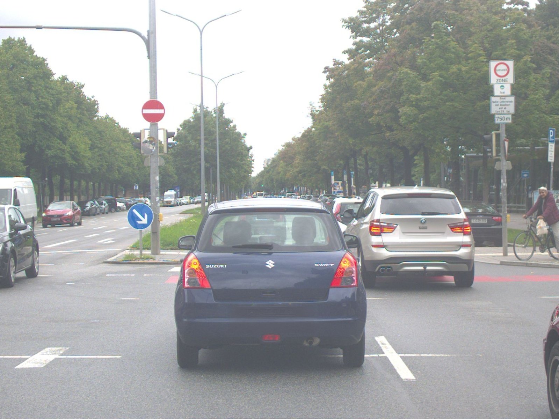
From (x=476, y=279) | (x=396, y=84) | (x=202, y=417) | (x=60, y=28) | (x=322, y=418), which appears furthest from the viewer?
(x=396, y=84)

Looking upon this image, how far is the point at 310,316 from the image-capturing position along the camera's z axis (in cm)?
970

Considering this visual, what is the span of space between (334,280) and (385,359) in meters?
1.81

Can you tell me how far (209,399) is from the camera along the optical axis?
9.14m

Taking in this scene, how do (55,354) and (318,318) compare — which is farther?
(55,354)

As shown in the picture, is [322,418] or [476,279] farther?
[476,279]

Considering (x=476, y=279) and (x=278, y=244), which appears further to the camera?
(x=476, y=279)

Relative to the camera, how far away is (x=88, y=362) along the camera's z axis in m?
11.1

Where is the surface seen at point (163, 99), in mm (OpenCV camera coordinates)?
(-2867, -2699, 29551)

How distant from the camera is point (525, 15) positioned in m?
42.7

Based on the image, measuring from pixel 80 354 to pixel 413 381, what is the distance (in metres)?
3.58

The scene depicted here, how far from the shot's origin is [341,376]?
10168mm

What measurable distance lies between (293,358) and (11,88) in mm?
65987

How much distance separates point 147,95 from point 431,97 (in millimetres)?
15314

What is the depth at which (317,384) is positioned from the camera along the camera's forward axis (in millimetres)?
9795

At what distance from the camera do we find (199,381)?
32.4 ft

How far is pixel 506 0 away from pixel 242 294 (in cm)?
3525

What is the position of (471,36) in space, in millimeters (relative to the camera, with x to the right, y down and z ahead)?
(7679, -6855, 47914)

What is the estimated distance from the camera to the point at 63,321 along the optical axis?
1486cm

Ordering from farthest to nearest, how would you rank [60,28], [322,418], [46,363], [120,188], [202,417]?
[60,28] → [120,188] → [46,363] → [322,418] → [202,417]

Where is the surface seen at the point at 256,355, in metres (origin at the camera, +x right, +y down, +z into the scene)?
(-0.20, 1.25, 10.34)

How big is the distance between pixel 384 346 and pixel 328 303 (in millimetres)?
2579

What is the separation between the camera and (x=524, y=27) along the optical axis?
4316 cm
